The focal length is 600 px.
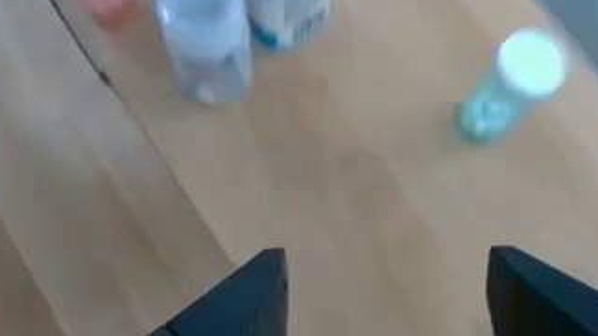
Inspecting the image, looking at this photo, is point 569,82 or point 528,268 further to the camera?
point 569,82

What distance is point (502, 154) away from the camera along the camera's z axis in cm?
27.4

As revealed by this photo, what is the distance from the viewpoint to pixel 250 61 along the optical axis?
26.2 cm

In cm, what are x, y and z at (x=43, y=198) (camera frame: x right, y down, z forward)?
(-16.8, 2.0, 40.5)

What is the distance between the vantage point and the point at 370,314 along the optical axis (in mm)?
250

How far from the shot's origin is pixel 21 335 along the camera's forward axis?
1.251 feet

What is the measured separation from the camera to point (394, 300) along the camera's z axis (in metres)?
0.253

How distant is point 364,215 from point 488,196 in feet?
0.191

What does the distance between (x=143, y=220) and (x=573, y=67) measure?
0.916 ft

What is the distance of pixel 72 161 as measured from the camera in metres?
0.413

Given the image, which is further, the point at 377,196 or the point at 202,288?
the point at 202,288

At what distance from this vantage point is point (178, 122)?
269mm

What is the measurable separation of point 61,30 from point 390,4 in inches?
10.25

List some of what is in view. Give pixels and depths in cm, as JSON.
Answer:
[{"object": "green vial", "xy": [508, 85], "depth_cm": 21.9}]

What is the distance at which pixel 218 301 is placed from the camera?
0.083 metres

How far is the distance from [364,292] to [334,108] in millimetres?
84

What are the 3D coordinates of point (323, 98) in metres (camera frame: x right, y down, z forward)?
(0.012, -0.032, 0.276)
